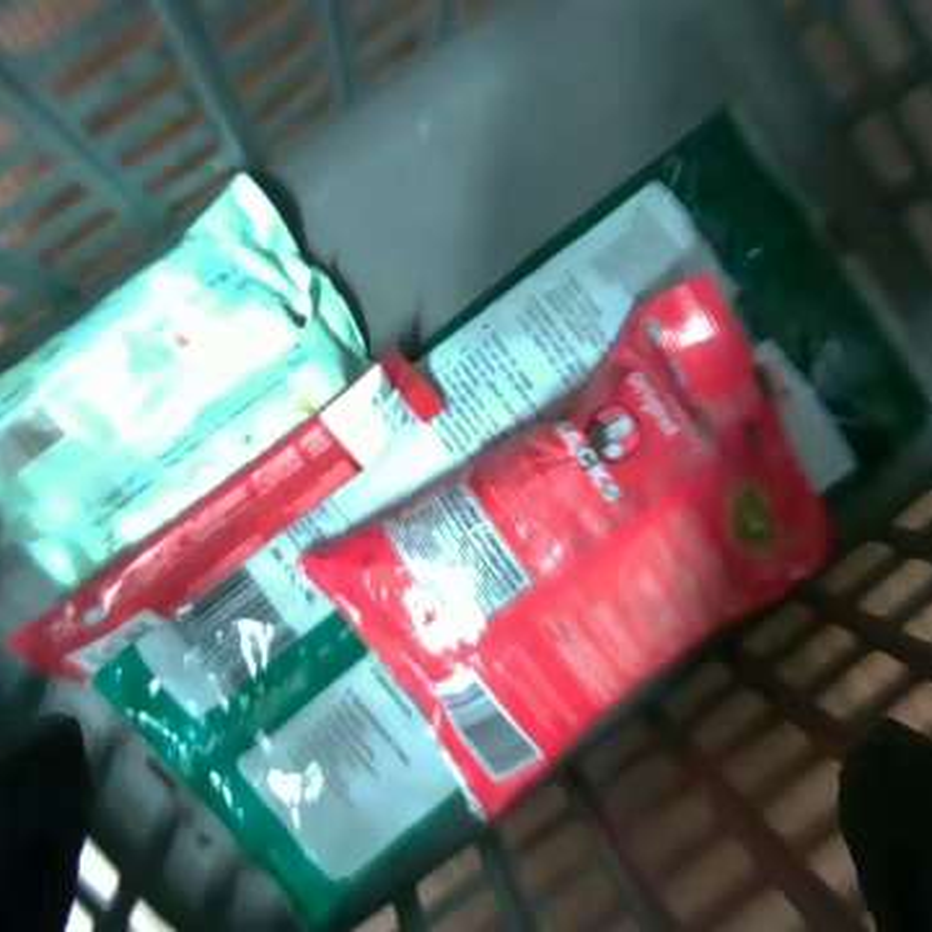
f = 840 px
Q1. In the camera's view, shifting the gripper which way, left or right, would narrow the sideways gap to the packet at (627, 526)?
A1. right

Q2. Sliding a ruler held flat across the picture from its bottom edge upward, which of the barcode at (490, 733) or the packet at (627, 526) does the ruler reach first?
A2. the barcode

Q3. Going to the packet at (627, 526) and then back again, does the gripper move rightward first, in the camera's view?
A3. yes

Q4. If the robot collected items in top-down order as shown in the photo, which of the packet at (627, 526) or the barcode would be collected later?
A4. the barcode

